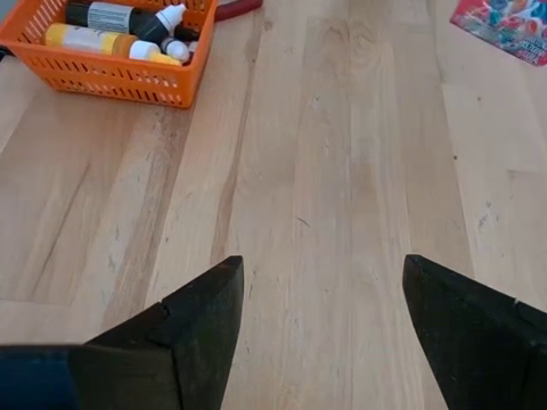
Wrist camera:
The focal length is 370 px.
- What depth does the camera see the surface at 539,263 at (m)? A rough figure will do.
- 0.28 meters
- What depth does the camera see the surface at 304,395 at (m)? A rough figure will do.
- 0.22 meters
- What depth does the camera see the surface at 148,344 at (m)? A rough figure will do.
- 0.06 meters
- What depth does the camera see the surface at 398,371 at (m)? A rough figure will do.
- 0.23 meters
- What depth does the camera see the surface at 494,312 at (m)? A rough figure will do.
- 0.07 meters
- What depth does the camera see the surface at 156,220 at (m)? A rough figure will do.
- 0.28 meters
